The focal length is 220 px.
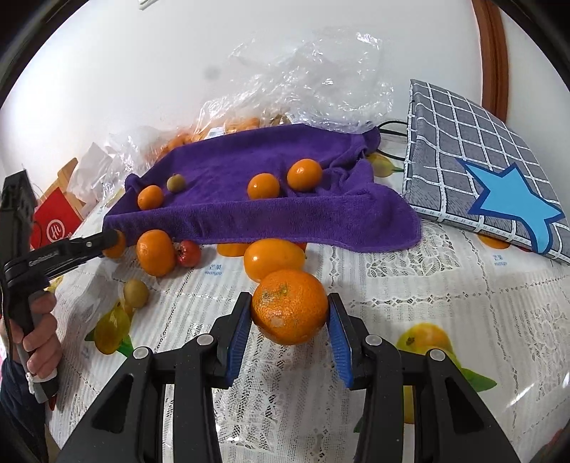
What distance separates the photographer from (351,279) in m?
0.149

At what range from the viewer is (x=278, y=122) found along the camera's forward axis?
1.116 ft

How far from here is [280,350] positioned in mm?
121

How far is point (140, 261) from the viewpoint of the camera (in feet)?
0.524

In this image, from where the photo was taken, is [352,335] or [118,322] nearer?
[352,335]

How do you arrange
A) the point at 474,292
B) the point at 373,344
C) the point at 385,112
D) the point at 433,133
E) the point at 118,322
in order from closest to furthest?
the point at 373,344 → the point at 474,292 → the point at 118,322 → the point at 433,133 → the point at 385,112

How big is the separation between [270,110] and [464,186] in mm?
351

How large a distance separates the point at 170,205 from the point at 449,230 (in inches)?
12.66

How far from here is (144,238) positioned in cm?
16.3

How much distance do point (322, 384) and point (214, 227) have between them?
15.2 cm

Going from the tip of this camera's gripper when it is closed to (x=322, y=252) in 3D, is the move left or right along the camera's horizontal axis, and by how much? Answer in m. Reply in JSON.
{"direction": "right", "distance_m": 0.025}

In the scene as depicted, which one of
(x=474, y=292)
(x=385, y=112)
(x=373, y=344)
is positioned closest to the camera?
(x=373, y=344)

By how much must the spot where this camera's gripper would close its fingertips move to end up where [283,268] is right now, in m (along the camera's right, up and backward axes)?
(-0.005, 0.020, -0.014)

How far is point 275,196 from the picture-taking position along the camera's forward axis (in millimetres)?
207

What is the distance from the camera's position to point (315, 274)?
158 mm

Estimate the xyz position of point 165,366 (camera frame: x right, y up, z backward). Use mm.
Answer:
(-47, -47, -64)

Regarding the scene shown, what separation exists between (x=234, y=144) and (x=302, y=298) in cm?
31.4

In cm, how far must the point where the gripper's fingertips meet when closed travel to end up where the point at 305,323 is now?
3.2

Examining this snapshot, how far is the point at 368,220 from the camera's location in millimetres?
149

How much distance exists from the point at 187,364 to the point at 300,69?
423 mm

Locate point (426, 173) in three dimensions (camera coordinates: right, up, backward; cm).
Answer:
(14.4, 7.3, -18.9)

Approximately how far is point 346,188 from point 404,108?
384mm

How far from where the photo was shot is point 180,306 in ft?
0.509

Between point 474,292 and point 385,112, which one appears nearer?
point 474,292

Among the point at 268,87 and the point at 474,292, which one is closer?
the point at 474,292

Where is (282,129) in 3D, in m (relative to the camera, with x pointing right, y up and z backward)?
(-0.011, 0.175, -0.306)

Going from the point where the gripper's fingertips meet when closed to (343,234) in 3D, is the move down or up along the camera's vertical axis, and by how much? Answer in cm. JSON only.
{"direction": "up", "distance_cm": 4.3}
